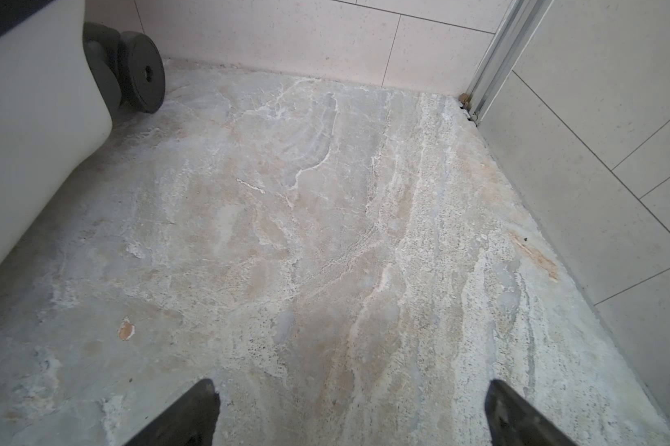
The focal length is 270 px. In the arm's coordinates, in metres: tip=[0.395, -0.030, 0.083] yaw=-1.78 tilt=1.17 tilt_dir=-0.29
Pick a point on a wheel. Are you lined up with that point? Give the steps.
Wheel: at (142, 73)
Going straight down, the gripper lands at: (318, 429)
Gap right in the image ≈ -0.169 m
Gap up in the image ≈ 0.236 m
Image right, in the arm's axes = (cos(yaw), sin(yaw)) = (cos(-1.78), sin(-1.78)) = (-0.208, -0.978)
Image up, in the arm's axes = (-sin(yaw), cos(yaw)) = (0.978, -0.208)
Move = gap right × image right + gap up × image up = -0.169 × (-0.208, -0.978) + 0.236 × (0.978, -0.208) = (0.266, 0.116) m
Goal = tip + move = (0.395, -0.030) + (0.266, 0.116) = (0.661, 0.086) m
Length of the move = √(0.266² + 0.116²) = 0.290 m
Lined up (within 0.02 m)? 0.290 ≥ 0.02, so no
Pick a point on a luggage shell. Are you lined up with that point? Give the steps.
Luggage shell: at (21, 115)
Going straight down, the gripper lands at: (318, 429)
Gap right in the image ≈ -0.161 m
Gap up in the image ≈ 0.111 m
Image right, in the arm's axes = (cos(yaw), sin(yaw)) = (cos(-1.78), sin(-1.78)) = (-0.208, -0.978)
Image up, in the arm's axes = (-sin(yaw), cos(yaw)) = (0.978, -0.208)
Move = gap right × image right + gap up × image up = -0.161 × (-0.208, -0.978) + 0.111 × (0.978, -0.208) = (0.142, 0.134) m
Goal = tip + move = (0.395, -0.030) + (0.142, 0.134) = (0.537, 0.104) m
Length of the move = √(0.142² + 0.134²) = 0.195 m
Lined up (within 0.02 m)? 0.195 ≥ 0.02, so no
